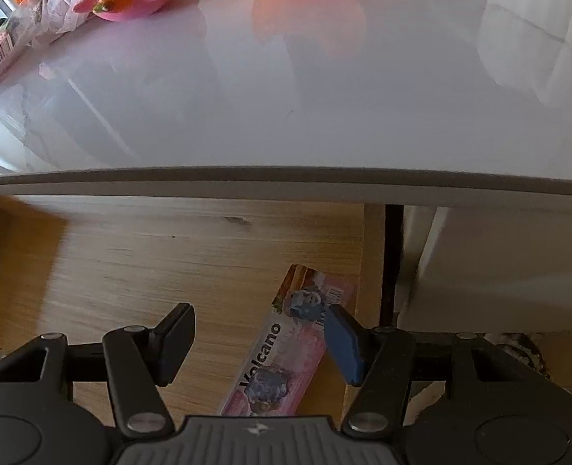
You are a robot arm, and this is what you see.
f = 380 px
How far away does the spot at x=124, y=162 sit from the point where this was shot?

0.109 metres

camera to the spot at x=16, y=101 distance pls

0.145 metres

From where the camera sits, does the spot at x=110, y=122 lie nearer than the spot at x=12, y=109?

Yes

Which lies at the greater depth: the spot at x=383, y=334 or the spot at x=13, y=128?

The spot at x=13, y=128

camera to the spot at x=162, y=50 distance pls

0.129 metres

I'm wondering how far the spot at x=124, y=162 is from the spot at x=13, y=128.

0.084 metres

